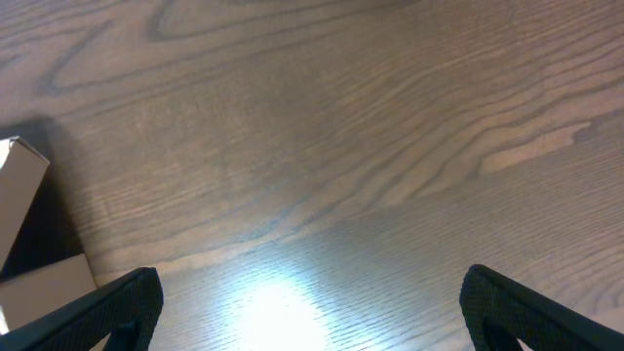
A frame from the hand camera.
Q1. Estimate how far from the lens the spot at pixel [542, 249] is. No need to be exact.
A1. About 33cm.

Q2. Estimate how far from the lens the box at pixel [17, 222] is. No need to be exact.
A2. About 30cm.

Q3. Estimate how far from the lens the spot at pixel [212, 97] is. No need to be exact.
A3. About 34cm.

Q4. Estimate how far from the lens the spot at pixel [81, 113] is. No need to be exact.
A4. About 34cm.

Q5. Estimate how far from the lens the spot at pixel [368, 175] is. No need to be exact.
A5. About 33cm.

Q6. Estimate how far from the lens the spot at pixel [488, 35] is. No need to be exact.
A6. About 32cm.

